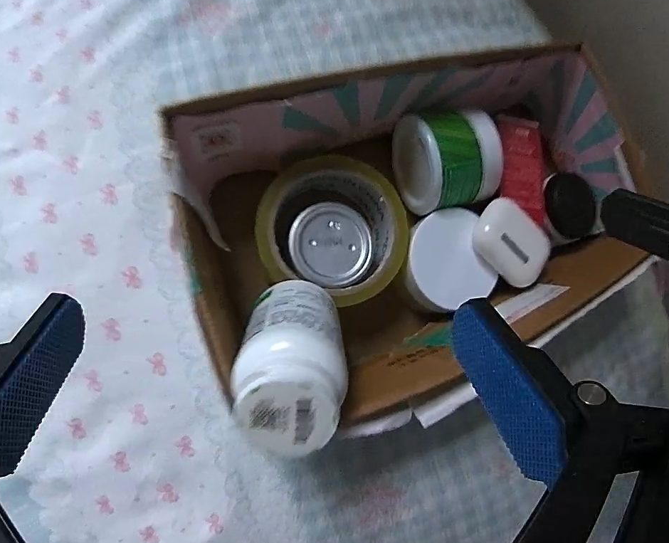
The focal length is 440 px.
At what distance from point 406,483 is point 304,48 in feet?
1.23

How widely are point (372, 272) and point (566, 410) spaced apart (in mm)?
209

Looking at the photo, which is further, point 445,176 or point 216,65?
point 216,65

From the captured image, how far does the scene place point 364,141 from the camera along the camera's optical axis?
312mm

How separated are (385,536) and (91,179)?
14.05 inches

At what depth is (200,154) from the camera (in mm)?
242

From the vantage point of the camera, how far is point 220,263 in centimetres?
28.5

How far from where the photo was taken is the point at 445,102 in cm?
28.4

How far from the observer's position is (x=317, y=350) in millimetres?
186

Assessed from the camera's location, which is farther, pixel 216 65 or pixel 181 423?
pixel 216 65

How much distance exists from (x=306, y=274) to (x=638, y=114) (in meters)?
0.51

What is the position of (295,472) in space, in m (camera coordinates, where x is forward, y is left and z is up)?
(0.292, 0.023, -0.147)

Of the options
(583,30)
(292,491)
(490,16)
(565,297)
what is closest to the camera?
(565,297)

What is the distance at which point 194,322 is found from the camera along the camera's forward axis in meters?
0.29

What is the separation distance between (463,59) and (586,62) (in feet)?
0.40

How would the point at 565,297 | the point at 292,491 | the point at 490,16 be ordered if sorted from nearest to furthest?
the point at 565,297 < the point at 292,491 < the point at 490,16

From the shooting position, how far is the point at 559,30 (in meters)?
0.52

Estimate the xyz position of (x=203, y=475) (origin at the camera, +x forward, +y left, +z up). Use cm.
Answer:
(27.4, 8.4, -14.7)

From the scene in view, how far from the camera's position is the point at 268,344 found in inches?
7.30

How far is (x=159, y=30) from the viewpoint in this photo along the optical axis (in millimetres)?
314

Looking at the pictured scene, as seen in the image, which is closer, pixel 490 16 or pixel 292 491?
pixel 292 491

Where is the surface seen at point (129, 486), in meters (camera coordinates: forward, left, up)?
(0.258, 0.134, -0.160)

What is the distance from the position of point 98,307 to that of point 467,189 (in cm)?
26.3
